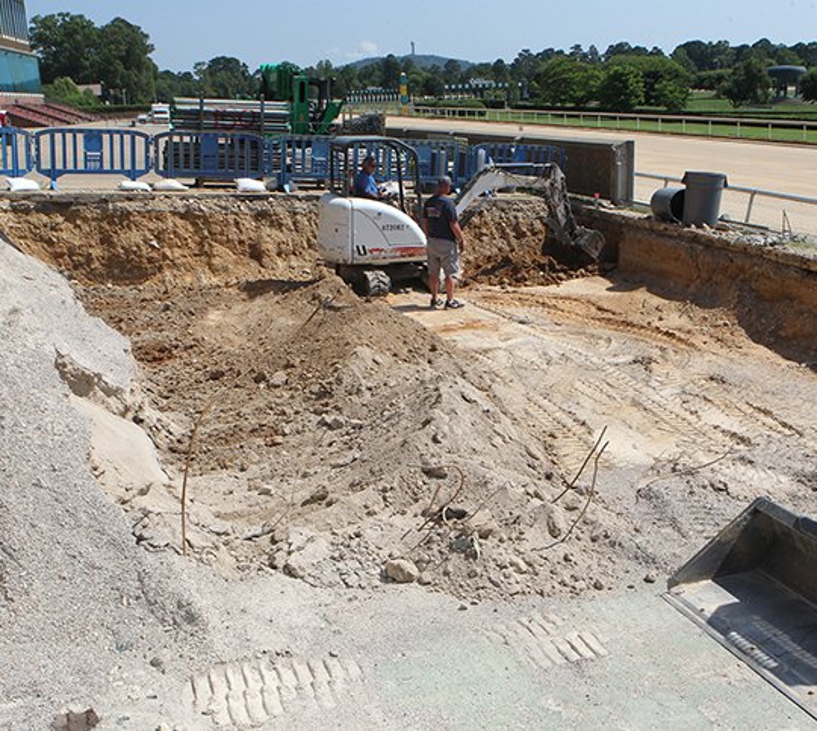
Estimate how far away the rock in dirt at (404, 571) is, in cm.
643.0
